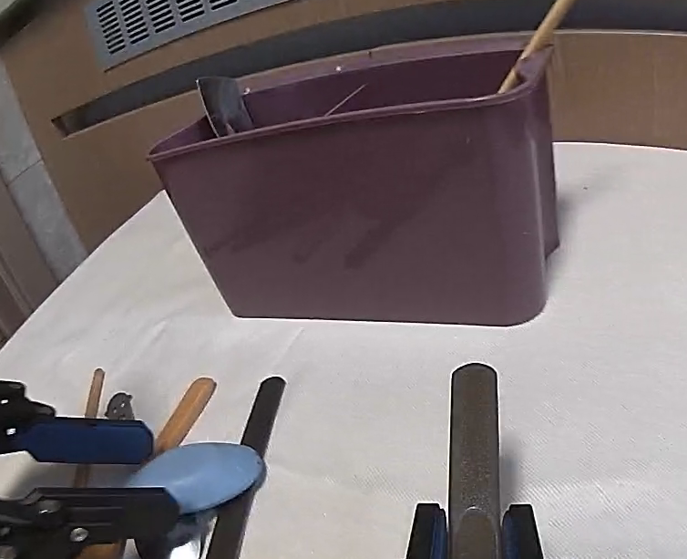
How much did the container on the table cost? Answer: Can't tell from the photo
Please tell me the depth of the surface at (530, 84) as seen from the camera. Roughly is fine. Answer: Approximately 0.19 m
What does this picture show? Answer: A purple plastic bin with a few utensils in it stands on a white-covered table, with black robot grippers and several long-handled utensils in the foreground.
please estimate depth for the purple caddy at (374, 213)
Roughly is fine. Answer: Approximately 0.23 m
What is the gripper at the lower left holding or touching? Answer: A light blue, rounded utensil
